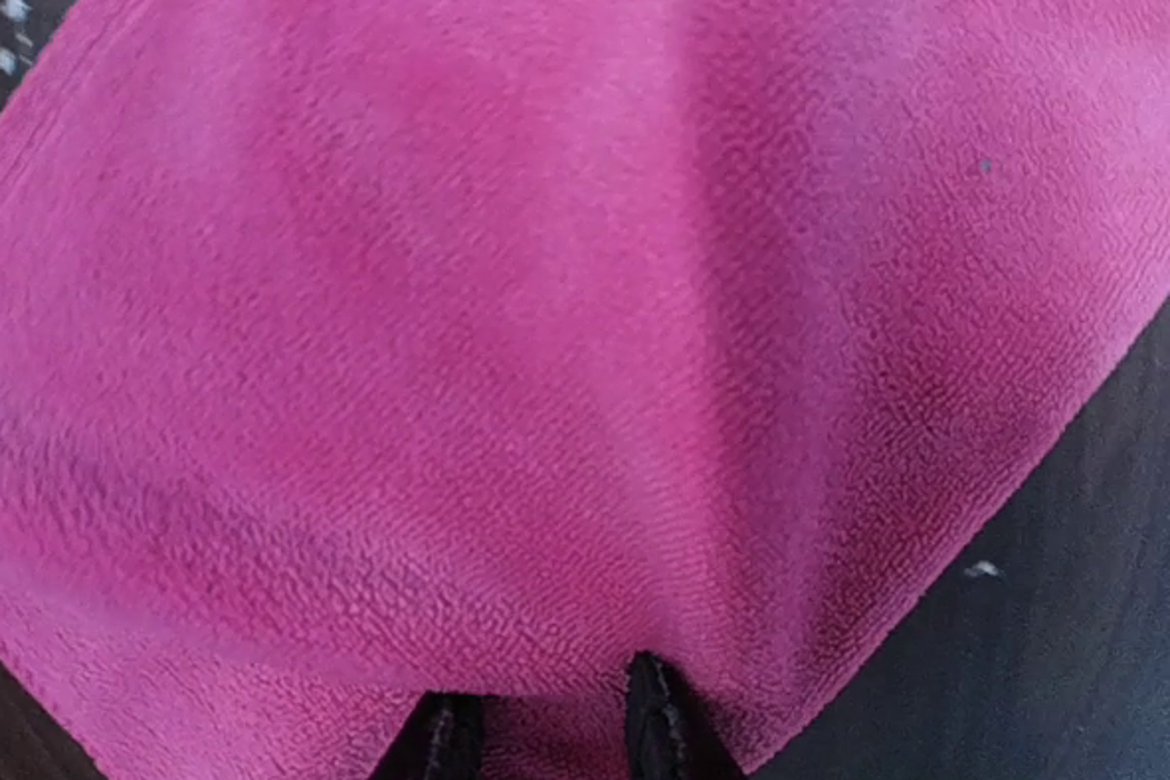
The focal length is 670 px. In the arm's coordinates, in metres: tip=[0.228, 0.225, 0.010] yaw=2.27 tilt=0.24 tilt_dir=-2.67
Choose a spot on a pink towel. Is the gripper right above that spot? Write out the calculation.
Pink towel: at (499, 286)
Where the gripper would land: (557, 702)
Error right in the image ≈ -0.005 m
Error up in the image ≈ 0.063 m
Image right, in the arm's axes = (cos(yaw), sin(yaw)) = (cos(2.27), sin(2.27)) = (-0.644, 0.765)
Image up, in the arm's axes = (-sin(yaw), cos(yaw)) = (-0.765, -0.644)
Move = error right × image right + error up × image up = -0.005 × (-0.644, 0.765) + 0.063 × (-0.765, -0.644) = (-0.045, -0.044) m
Goal = tip + move = (0.228, 0.225) + (-0.045, -0.044) = (0.183, 0.181) m
Length of the move = √((-0.045)² + (-0.044)²) = 0.063 m
Lined up (within 0.02 m)? 0.063 ≥ 0.02, so no
